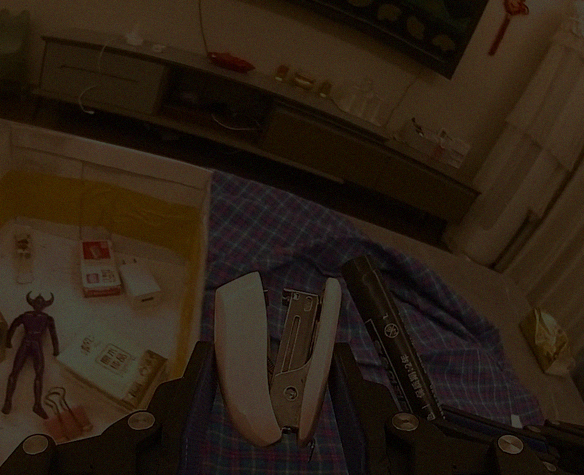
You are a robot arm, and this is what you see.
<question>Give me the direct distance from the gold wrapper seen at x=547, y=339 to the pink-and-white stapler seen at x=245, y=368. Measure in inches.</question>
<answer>27.4in</answer>
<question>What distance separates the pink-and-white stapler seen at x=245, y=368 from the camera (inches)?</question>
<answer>4.1in</answer>
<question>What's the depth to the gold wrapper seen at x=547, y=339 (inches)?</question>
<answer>21.8in</answer>
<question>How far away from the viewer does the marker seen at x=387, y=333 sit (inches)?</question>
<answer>4.8in</answer>
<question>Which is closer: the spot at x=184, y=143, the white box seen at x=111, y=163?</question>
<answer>the white box seen at x=111, y=163</answer>
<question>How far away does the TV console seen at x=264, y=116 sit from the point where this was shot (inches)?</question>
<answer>63.4in</answer>
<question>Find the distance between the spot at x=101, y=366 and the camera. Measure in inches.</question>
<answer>9.0in</answer>
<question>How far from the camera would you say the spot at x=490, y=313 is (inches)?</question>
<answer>24.4in</answer>
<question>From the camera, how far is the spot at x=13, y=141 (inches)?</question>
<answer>10.8in</answer>
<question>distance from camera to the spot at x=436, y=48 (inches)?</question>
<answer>61.6in</answer>
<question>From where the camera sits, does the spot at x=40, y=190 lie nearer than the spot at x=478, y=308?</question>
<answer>yes</answer>
